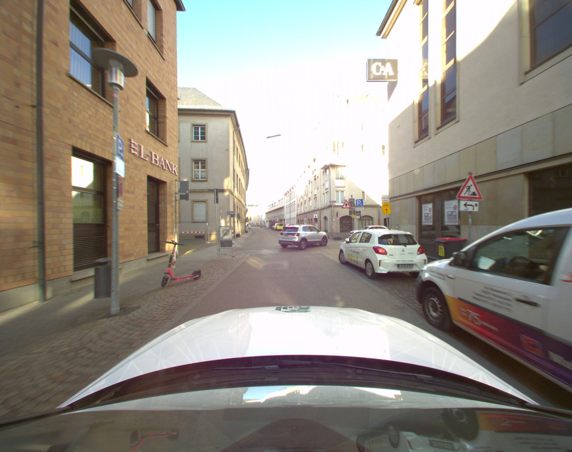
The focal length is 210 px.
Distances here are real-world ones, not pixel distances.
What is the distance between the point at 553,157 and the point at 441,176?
3380 millimetres

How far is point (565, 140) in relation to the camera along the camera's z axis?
4.42 m

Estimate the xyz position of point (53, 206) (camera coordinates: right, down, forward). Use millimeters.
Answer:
(-5315, -403, 4808)

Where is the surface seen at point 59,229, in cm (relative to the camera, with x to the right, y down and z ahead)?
(-530, 12, 492)

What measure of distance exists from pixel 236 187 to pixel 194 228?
8037 millimetres

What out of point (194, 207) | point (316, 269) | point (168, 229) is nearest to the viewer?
point (316, 269)

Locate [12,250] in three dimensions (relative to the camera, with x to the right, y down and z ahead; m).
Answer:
(-5.33, 0.49, 4.11)

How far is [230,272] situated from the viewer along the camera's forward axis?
285 inches

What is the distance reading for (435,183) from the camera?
827cm

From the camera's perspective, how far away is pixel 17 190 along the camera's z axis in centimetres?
418

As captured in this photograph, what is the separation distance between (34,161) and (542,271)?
817 cm

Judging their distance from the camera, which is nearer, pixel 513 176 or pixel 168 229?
pixel 513 176

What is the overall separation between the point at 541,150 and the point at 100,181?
11.8m

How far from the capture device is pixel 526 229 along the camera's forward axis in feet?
7.31

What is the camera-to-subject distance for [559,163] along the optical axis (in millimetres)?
4583

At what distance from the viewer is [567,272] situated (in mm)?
1755

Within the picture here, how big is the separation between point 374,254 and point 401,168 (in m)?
6.45

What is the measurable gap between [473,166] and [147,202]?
11.3 meters

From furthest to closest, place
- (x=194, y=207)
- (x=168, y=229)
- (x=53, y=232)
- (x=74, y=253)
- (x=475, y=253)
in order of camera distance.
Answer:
(x=194, y=207), (x=168, y=229), (x=74, y=253), (x=53, y=232), (x=475, y=253)

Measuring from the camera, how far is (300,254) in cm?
1126

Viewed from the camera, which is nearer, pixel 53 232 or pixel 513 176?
pixel 53 232

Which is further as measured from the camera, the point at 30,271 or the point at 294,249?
the point at 294,249

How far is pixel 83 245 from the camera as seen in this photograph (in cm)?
597
